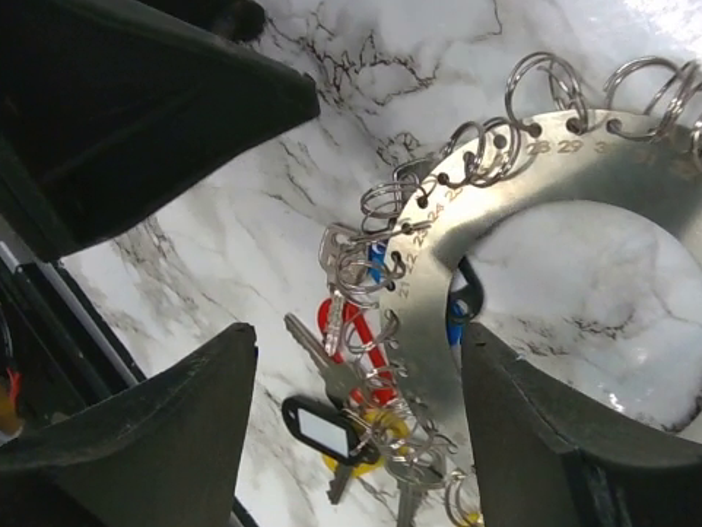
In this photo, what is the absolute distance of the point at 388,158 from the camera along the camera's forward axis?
0.686 ft

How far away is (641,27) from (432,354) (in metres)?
0.125

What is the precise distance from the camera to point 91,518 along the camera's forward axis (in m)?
0.065

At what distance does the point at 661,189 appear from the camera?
0.529ft

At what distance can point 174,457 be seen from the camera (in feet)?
0.295

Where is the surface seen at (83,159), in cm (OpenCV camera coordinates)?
(-6.7, -2.6, 14.7)

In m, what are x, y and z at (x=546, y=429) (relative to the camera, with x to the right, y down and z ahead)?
(0.027, 0.023, 0.077)

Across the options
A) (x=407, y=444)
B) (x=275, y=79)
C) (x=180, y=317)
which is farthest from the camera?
(x=180, y=317)

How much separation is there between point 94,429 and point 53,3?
0.293ft

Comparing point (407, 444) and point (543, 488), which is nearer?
point (543, 488)

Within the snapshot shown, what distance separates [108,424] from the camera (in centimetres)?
8.4

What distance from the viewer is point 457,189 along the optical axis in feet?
0.643

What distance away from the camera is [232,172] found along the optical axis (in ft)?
0.830

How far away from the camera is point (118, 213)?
6.09 inches

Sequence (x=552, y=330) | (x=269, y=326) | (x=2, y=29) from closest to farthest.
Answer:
(x=2, y=29)
(x=552, y=330)
(x=269, y=326)

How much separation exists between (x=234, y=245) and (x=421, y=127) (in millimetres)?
107

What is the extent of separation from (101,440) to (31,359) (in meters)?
0.341

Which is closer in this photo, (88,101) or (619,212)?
(88,101)

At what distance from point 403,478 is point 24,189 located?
0.175 m

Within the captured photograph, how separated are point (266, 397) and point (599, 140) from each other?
18.4cm

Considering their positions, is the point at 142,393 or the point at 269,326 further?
the point at 269,326

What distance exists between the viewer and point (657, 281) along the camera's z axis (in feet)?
0.550

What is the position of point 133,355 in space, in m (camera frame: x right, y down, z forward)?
(-0.120, 0.051, 0.323)
